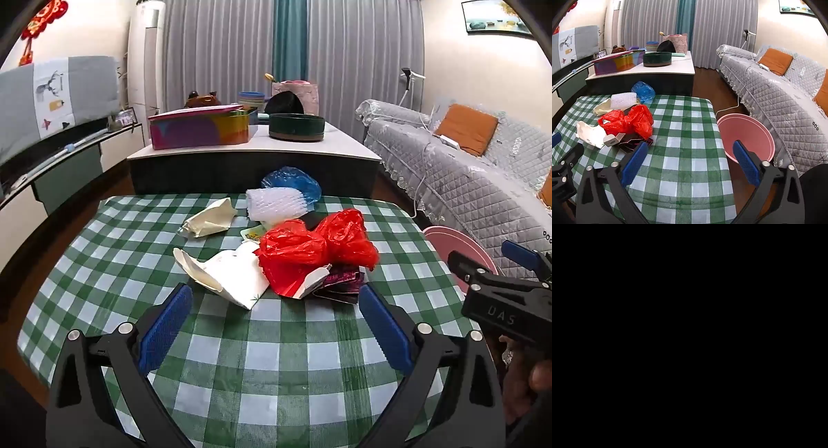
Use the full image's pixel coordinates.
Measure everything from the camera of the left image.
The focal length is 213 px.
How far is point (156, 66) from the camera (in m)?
1.315
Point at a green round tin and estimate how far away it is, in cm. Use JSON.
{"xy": [296, 126], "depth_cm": 44.6}
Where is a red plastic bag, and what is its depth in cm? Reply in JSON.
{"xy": [310, 248], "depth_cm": 23.4}
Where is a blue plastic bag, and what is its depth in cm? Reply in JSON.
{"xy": [296, 182], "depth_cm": 39.6}
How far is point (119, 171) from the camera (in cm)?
153.3
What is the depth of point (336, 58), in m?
1.617
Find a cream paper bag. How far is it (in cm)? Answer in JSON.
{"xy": [210, 217], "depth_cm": 32.8}
